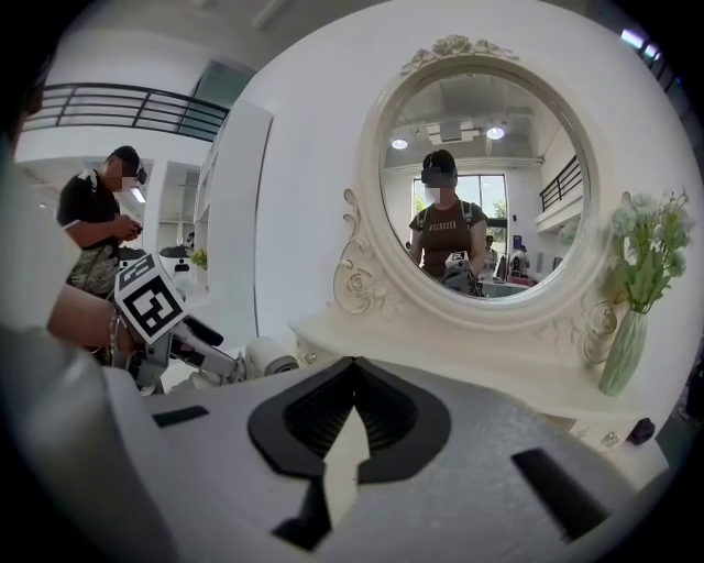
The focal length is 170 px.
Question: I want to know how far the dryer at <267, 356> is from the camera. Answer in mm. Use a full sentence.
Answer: Seen from the camera, the dryer at <267, 356> lies at a depth of 261 millimeters.

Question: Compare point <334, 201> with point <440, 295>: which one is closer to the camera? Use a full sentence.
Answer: The nearer to the camera, of point <334, 201> and point <440, 295>, is point <440, 295>.

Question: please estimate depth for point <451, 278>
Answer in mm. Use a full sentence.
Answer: Point <451, 278> has a depth from the camera of 285 millimeters.

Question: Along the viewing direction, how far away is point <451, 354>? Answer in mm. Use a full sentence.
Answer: Point <451, 354> appears at a camera distance of 256 millimeters.

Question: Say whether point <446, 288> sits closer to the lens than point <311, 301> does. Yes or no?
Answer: Yes

